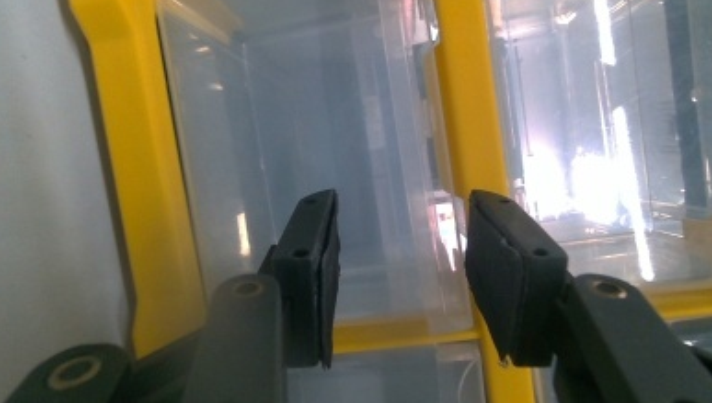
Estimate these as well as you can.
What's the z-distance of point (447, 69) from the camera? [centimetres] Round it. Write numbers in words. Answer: ten centimetres
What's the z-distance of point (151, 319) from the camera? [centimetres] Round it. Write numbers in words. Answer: twelve centimetres
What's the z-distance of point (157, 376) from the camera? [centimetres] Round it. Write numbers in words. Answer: six centimetres
